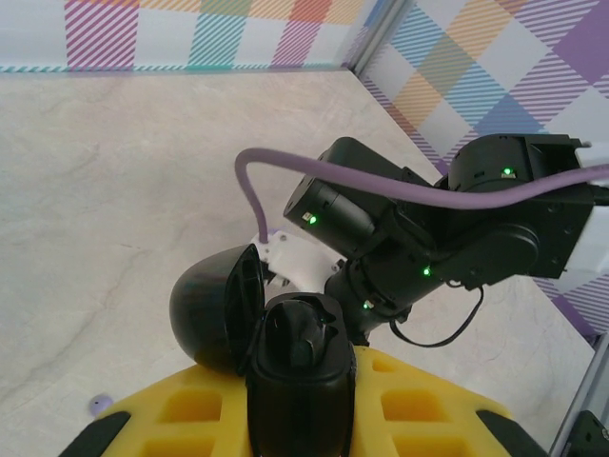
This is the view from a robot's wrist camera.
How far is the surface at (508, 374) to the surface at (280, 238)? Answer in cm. approx. 39.6 cm
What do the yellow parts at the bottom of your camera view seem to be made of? They seem to be made of moulded or printed plastic.
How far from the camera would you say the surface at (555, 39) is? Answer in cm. approx. 61.0 cm
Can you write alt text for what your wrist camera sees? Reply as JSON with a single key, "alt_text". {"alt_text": "A black robotic arm with small green lights and a purple cable over a pale marbled surface, with colourful checked panels behind and yellow and black gripper parts in the foreground."}
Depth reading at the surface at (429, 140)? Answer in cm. approx. 81.5 cm
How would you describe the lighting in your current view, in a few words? Fairly bright indoor lighting, slightly hazy.
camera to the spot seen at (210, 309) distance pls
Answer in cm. approx. 6.7 cm
